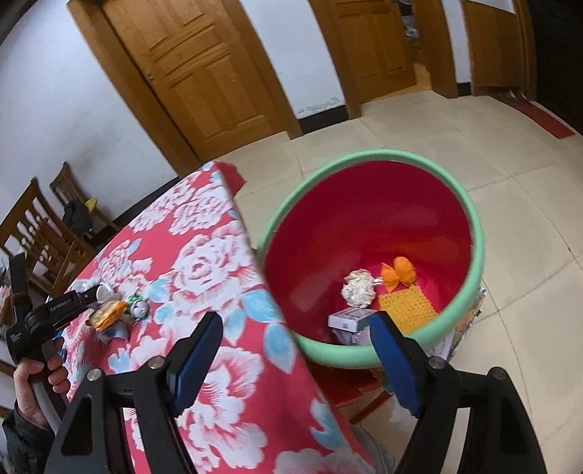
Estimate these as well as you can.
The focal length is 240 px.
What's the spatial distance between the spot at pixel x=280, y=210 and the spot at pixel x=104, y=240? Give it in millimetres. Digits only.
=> 2514
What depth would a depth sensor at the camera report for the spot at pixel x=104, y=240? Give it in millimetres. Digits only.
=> 1932
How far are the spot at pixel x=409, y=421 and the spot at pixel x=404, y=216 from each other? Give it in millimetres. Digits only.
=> 529
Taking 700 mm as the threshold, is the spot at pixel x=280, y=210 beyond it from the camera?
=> nope
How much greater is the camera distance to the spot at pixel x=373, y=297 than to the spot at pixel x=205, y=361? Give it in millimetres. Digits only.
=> 315
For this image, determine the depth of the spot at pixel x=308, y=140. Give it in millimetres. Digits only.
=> 1517
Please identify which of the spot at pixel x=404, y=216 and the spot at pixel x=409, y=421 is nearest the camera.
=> spot at pixel x=404, y=216
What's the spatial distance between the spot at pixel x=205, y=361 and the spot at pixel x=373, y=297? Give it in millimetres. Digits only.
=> 368
